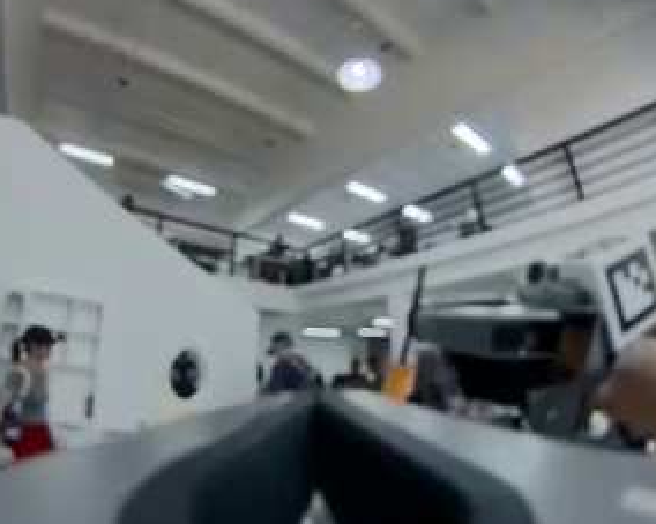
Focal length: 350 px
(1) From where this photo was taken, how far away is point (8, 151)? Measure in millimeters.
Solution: roughly 2640 mm
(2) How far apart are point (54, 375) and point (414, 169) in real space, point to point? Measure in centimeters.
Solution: roughly 741.9 cm
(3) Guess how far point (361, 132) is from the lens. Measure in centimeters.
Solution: roughly 623.5 cm
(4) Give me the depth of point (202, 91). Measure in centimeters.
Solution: roughly 590.0 cm
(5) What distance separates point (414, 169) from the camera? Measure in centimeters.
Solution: roughly 761.9 cm
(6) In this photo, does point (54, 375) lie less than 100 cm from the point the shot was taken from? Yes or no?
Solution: no
